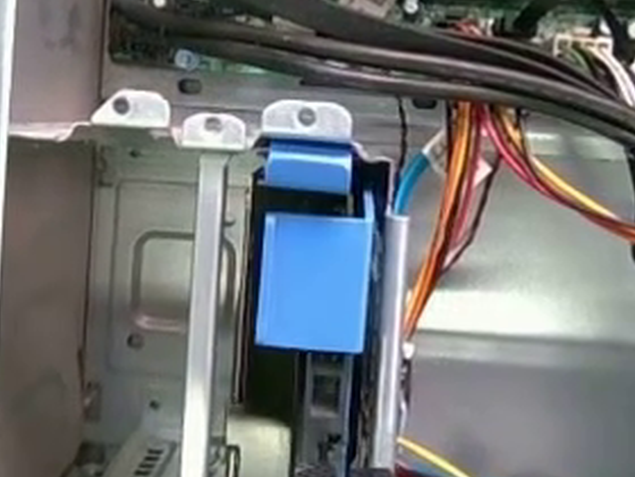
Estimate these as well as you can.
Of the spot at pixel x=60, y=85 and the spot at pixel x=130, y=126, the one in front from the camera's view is the spot at pixel x=130, y=126.
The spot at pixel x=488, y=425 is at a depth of 340mm.
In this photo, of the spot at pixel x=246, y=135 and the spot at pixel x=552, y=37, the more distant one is the spot at pixel x=552, y=37.
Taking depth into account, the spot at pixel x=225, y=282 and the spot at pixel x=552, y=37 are 163mm apart.
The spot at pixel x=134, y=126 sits 171mm from the camera.
